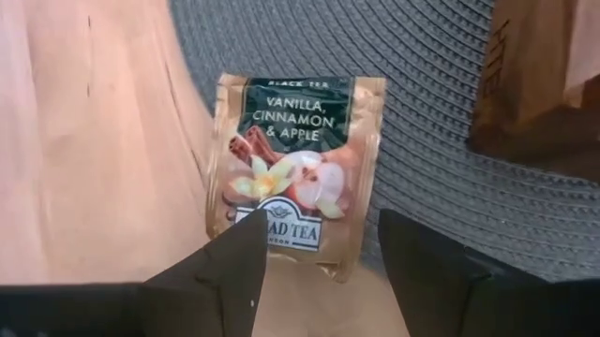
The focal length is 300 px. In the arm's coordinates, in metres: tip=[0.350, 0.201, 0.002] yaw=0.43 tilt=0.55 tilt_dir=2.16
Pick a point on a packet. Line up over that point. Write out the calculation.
Packet: pixel (294, 150)
Where the gripper would land: (326, 221)
Error right in the picture: about -0.012 m
Error up in the picture: about 0.025 m
Picture right, in the arm's axes = (cos(yaw), sin(yaw)) = (cos(0.43), sin(0.43)) = (0.909, 0.417)
Picture up, in the arm's axes = (-sin(yaw), cos(yaw)) = (-0.417, 0.909)
Move = error right * picture right + error up * picture up = -0.012 * (0.909, 0.417) + 0.025 * (-0.417, 0.909) = (-0.021, 0.018) m
Target = tip + move = (0.350, 0.201) + (-0.021, 0.018) = (0.329, 0.219) m
Distance to move = sqrt((-0.021)^2 + 0.018^2) = 0.028 m
Lined up already (within 0.02 m)? 0.028 >= 0.02, so no
